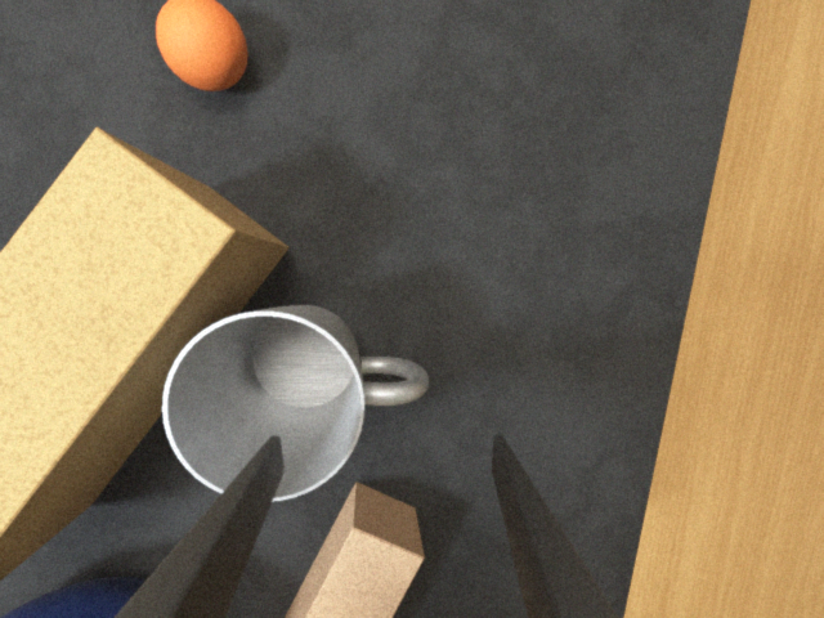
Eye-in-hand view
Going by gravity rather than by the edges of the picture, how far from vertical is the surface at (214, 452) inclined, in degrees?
2
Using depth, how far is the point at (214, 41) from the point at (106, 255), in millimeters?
125
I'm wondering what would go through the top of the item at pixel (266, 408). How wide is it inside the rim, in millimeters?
74
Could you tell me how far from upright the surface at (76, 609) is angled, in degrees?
7
